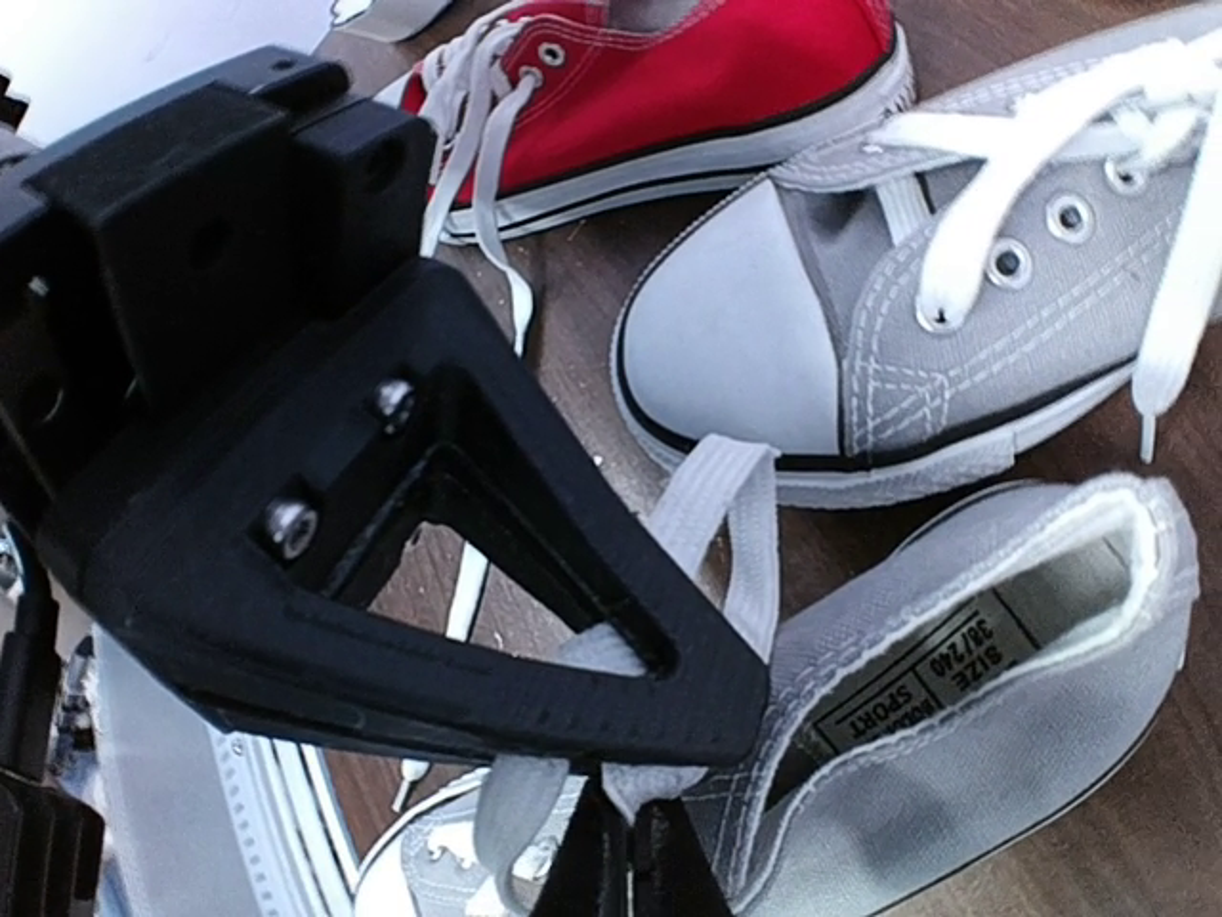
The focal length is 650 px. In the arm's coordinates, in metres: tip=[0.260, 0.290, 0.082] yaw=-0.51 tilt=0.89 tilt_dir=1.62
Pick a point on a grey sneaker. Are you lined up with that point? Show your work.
Grey sneaker: pixel (919, 297)
Spot straight below the gripper: (631, 801)
Error right in the picture ≈ 0.050 m
Error up in the picture ≈ 0.082 m
Picture right, in the arm's axes = (cos(yaw), sin(yaw)) = (cos(-0.51), sin(-0.51)) = (0.873, -0.488)
Picture up, in the arm's axes = (-sin(yaw), cos(yaw)) = (0.488, 0.873)
Move = error right × picture right + error up × picture up = 0.050 × (0.873, -0.488) + 0.082 × (0.488, 0.873) = (0.084, 0.047) m
Goal = tip + move = (0.260, 0.290) + (0.084, 0.047) = (0.344, 0.337) m
Distance to move = √(0.084² + 0.047²) = 0.096 m
Lined up (within 0.02 m)? 0.096 ≥ 0.02, so no
